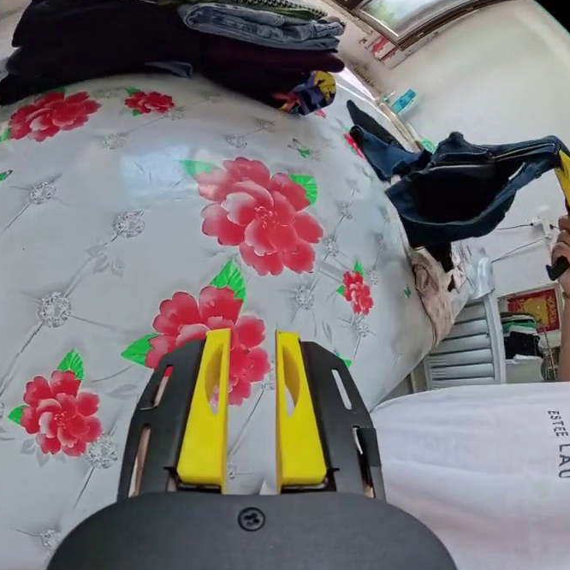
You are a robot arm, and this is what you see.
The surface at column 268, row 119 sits 0.443 metres from the camera.
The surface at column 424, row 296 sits 0.538 metres from the camera.
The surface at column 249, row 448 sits 0.224 metres from the camera.
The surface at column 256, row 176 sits 0.352 metres from the camera.
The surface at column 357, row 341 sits 0.364 metres from the camera.
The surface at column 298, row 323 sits 0.309 metres from the camera.
